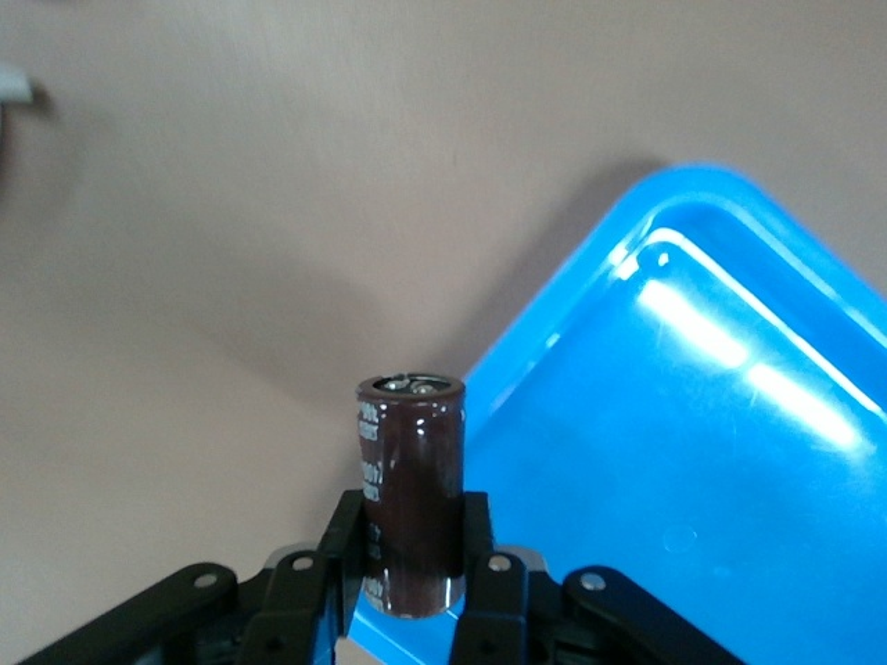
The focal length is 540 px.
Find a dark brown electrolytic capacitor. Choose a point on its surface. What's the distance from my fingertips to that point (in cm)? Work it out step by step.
Where the fingertips would meet: pixel (414, 541), depth: about 16.4 cm
Dark brown electrolytic capacitor: pixel (410, 478), depth: about 14.1 cm
Forward = object depth - fingertip depth = 14.1 - 16.4 = -2.3 cm
Right of the fingertips: about 0.1 cm
Down from the fingertips: about -2.6 cm
Straight-line distance = sqrt(forward^2 + right^2 + down^2) = sqrt((-2.3)^2 + 0.1^2 + (-2.6)^2) = 3.5 cm
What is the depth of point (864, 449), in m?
0.25
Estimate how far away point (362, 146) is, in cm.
23.6
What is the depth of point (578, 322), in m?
0.24
